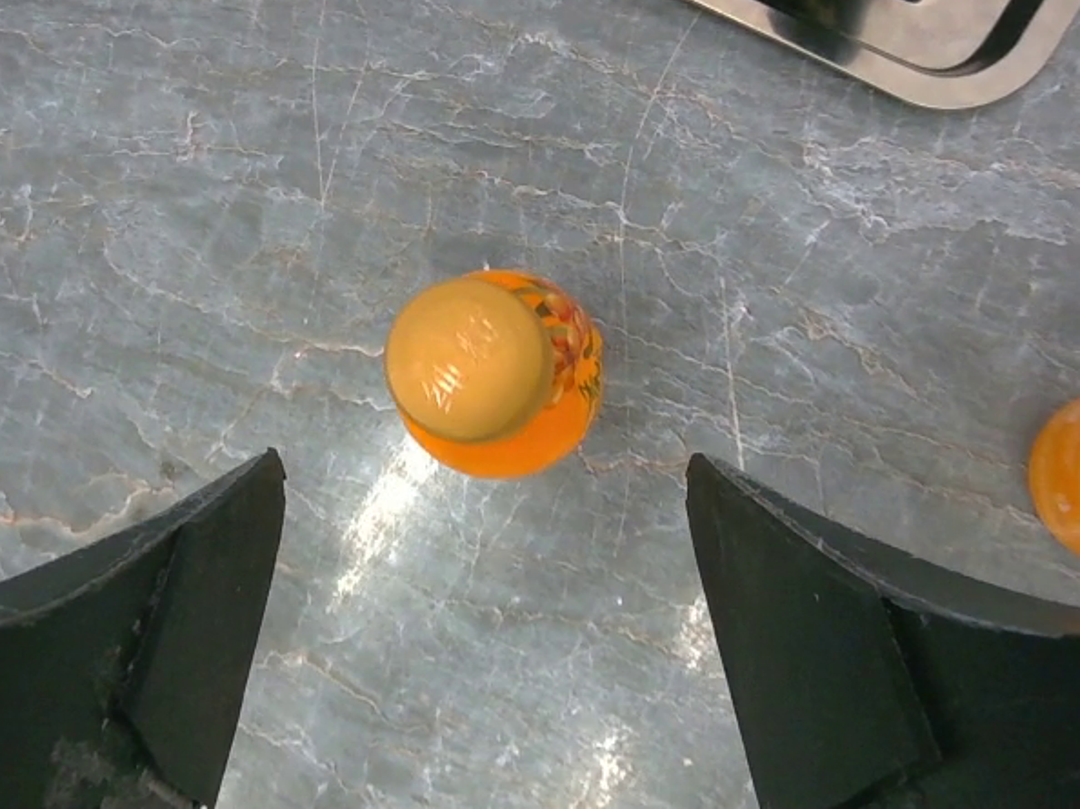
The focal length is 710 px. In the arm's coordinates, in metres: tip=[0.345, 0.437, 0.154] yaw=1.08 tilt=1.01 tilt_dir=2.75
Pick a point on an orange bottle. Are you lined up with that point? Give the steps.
Orange bottle: pixel (491, 353)
Going straight down, the gripper lands at: (517, 472)
Gap right in the image ≈ -0.001 m
Gap up in the image ≈ 0.027 m
Image right, in the arm's axes = (cos(yaw), sin(yaw)) = (cos(1.08), sin(1.08)) = (0.471, 0.882)
Image up, in the arm's axes = (-sin(yaw), cos(yaw)) = (-0.882, 0.471)
Move = gap right · image right + gap up · image up = -0.001 · (0.471, 0.882) + 0.027 · (-0.882, 0.471) = (-0.024, 0.012) m
Target = tip + move = (0.345, 0.437) + (-0.024, 0.012) = (0.321, 0.449) m
Length of the move = √((-0.024)² + 0.012²) = 0.027 m
Lined up (within 0.02 m)? 0.027 ≥ 0.02, so no
